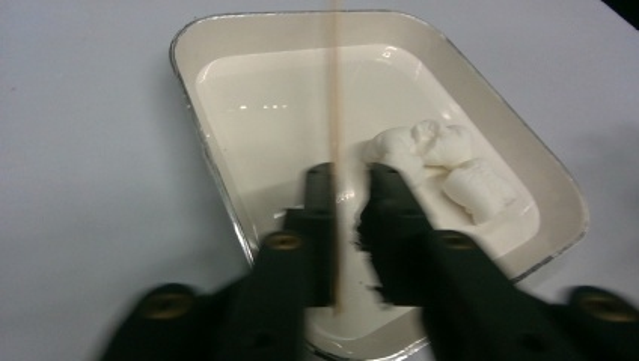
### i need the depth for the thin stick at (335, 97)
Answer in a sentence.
The range from the camera to the thin stick at (335, 97) is 16.6 cm.

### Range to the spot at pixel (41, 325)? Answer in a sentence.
The spot at pixel (41, 325) has a depth from the camera of 8.8 cm.

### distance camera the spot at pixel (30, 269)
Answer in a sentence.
The depth of the spot at pixel (30, 269) is 9.5 cm.

